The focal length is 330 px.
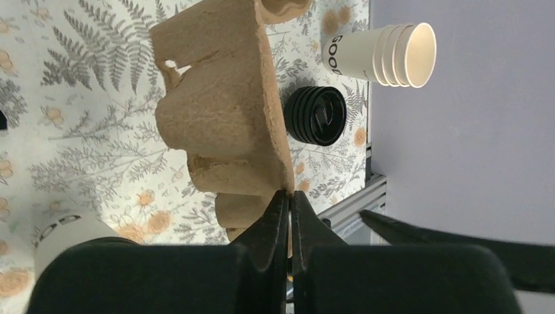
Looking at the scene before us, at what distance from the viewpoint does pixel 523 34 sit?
1.620 feet

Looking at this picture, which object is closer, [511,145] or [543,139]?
[543,139]

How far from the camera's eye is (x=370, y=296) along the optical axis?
0.099 ft

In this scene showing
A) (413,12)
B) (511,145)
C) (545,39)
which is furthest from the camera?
(413,12)

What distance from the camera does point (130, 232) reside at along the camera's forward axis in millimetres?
402

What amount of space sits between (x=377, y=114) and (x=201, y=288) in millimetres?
734

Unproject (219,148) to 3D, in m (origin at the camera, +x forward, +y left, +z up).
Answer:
(0.146, 0.025, 0.004)

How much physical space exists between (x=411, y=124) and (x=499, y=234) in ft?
0.904

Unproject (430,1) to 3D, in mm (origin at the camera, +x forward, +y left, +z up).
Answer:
(584, -282, 289)

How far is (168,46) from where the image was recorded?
6.03 inches

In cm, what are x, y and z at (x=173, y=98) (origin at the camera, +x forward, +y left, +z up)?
(14.6, 4.5, 2.6)

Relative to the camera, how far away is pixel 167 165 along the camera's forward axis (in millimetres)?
413

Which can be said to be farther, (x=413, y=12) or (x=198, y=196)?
(x=413, y=12)

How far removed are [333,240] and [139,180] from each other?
1.164 feet

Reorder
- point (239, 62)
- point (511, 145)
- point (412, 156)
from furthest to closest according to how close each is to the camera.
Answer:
1. point (412, 156)
2. point (511, 145)
3. point (239, 62)

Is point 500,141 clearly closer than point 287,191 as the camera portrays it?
No

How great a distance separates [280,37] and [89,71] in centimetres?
25.9

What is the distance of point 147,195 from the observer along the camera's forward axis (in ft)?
1.331

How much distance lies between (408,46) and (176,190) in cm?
35.5

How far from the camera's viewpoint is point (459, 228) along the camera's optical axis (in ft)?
2.224

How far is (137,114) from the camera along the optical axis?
0.376m

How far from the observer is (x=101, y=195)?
371 millimetres

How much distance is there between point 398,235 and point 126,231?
32.5cm
